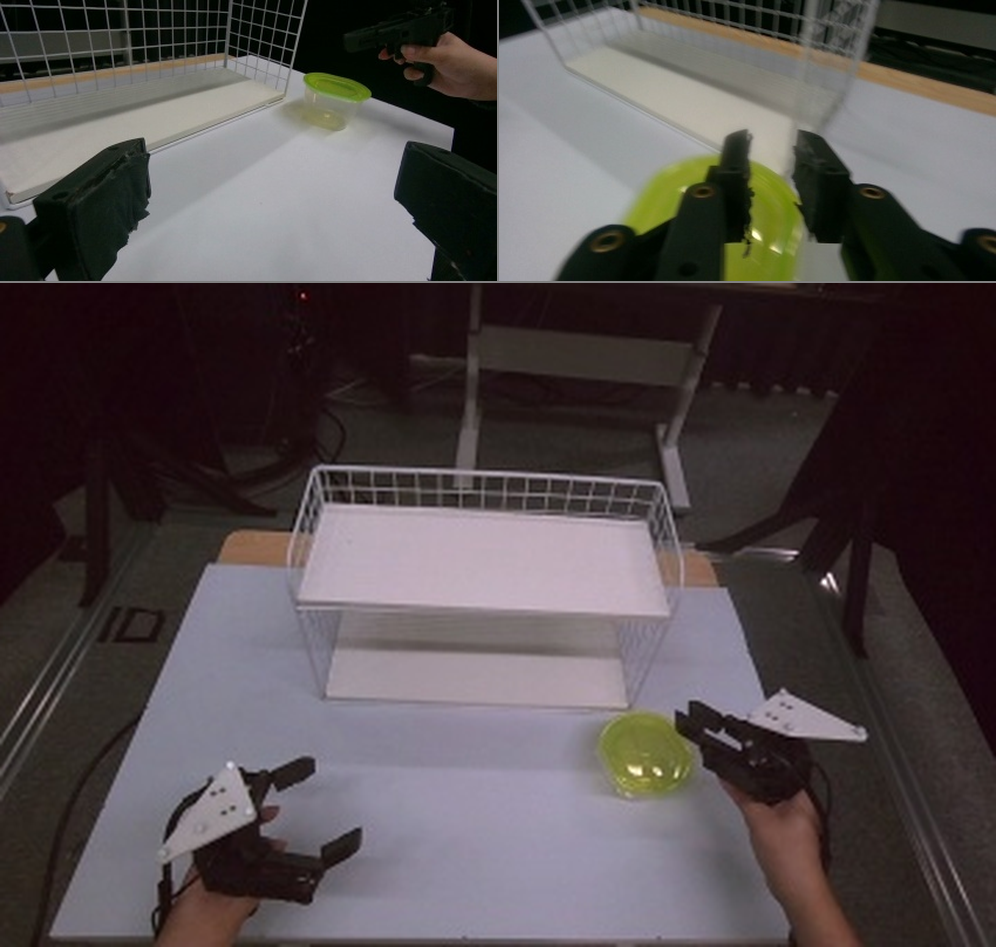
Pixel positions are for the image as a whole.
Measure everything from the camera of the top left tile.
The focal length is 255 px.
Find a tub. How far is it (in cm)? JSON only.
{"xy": [335, 97], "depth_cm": 36.2}
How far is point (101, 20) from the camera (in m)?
0.495
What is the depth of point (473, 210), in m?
0.064
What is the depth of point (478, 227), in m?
0.063
